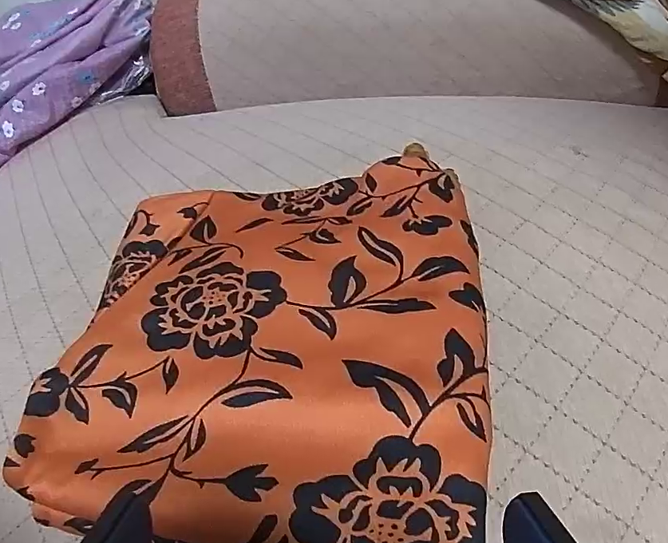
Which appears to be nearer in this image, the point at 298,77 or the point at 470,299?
the point at 470,299

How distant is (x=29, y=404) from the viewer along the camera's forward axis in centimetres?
22.8

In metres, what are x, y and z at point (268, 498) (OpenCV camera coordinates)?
(-0.028, 0.097, 0.194)

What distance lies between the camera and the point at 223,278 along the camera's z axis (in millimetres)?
294

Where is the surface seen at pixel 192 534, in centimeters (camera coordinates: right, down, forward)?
(-6.4, 11.6, 19.2)

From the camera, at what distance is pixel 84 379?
23.9 cm

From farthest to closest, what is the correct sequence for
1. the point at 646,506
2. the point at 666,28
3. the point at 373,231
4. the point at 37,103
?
the point at 37,103, the point at 666,28, the point at 373,231, the point at 646,506

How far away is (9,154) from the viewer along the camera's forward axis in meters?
0.622

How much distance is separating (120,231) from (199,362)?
0.260 m

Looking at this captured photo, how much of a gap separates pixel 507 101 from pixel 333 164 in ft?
0.897

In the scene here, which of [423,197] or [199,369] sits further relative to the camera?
[423,197]

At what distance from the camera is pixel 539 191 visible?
1.374 feet

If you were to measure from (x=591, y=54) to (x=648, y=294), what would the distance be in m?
0.417

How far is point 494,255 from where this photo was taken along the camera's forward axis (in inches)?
14.18

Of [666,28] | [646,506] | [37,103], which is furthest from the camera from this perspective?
[37,103]

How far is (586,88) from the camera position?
0.587 meters

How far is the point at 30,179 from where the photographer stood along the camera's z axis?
57.3 centimetres

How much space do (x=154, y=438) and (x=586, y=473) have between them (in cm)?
22.7

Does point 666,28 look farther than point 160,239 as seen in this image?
Yes

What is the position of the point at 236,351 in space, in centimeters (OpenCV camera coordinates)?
(-5.0, 4.1, 24.9)

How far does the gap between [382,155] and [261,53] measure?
27.2 centimetres

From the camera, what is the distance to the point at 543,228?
0.379 metres

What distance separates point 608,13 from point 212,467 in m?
0.680
